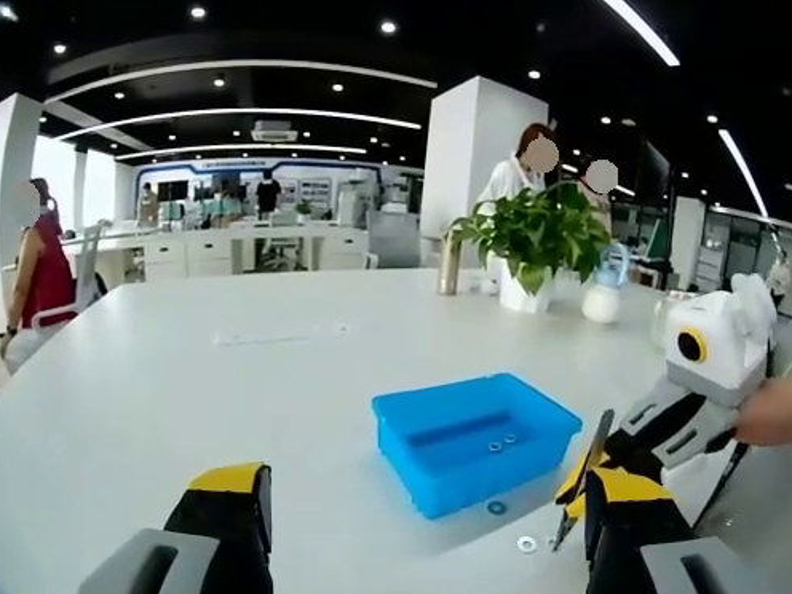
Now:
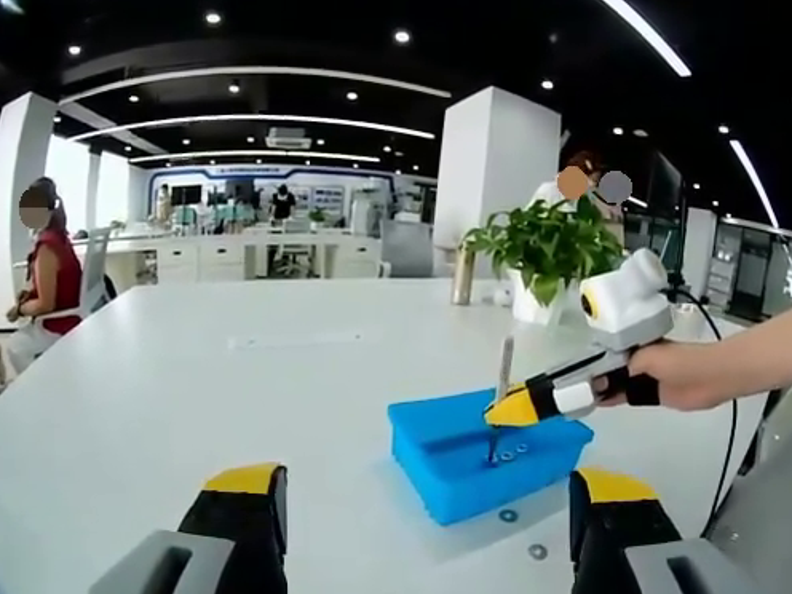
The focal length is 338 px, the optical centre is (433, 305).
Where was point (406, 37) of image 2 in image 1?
[392, 28]
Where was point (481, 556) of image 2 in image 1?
[470, 549]
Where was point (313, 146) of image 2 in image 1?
[299, 138]
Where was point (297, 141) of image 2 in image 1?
[283, 134]
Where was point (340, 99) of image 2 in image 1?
[327, 91]
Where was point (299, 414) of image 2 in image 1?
[285, 408]
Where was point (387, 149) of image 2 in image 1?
[373, 140]
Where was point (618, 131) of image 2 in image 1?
[606, 121]
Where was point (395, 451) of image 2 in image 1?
[381, 444]
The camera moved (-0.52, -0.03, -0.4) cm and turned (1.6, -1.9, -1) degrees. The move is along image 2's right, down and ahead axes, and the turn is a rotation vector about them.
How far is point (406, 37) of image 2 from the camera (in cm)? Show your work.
Match in image 1: (392, 28)
Lens distortion: too large to triangulate
Estimated depth ≈ 224.3 cm
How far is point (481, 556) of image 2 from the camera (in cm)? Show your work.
Match in image 1: (470, 549)
Lens distortion: too large to triangulate
Estimated depth ≈ 20.3 cm
